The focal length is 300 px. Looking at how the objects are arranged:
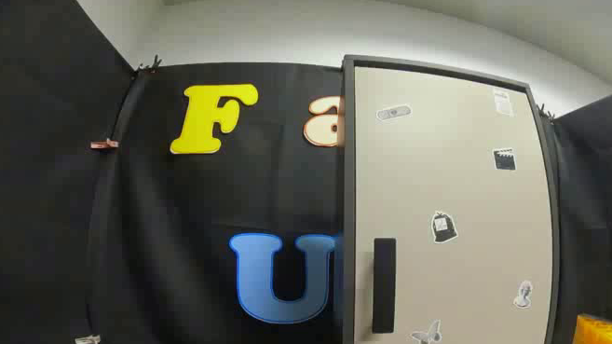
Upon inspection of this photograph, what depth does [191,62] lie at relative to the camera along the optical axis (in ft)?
4.036

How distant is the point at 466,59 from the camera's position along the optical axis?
1.341 metres

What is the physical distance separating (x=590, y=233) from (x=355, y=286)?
3.726 ft

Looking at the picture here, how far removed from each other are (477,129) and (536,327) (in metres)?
0.435

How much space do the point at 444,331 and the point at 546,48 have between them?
2216mm

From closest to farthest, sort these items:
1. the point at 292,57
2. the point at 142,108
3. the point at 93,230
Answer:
the point at 93,230
the point at 142,108
the point at 292,57

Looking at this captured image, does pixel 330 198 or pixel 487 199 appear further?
pixel 330 198

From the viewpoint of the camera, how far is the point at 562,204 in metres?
0.935

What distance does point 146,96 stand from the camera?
1.030 metres

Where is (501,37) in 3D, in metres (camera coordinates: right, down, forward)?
(1.175, -1.059, 1.425)

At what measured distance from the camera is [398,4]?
4.963 feet

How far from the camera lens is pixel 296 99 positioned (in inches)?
43.18

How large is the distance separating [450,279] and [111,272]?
37.12 inches

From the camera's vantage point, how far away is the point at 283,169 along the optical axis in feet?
3.158

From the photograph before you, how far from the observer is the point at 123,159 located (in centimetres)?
89.2

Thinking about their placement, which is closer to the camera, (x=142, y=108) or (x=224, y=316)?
(x=224, y=316)

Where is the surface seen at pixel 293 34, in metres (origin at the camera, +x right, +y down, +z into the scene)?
(-0.076, -0.787, 1.343)

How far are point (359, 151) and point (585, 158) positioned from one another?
119.6cm

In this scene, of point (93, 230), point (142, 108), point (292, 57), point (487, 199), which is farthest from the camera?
point (292, 57)

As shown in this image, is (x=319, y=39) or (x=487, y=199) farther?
(x=319, y=39)

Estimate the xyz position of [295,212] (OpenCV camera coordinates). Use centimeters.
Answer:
(-3.2, 13.7, 89.5)

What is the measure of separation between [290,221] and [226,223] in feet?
0.643

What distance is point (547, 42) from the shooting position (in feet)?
4.444
